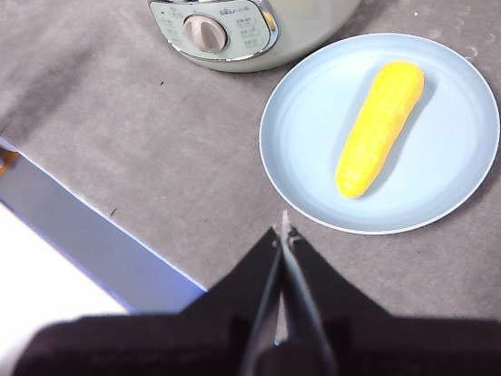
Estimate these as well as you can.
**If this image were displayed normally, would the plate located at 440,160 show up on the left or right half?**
Right

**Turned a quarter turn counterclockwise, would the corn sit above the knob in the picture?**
Yes

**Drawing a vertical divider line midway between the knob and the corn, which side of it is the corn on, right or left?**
Right

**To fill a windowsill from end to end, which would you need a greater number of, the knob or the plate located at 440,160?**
The knob

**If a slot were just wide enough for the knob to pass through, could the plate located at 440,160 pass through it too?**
No

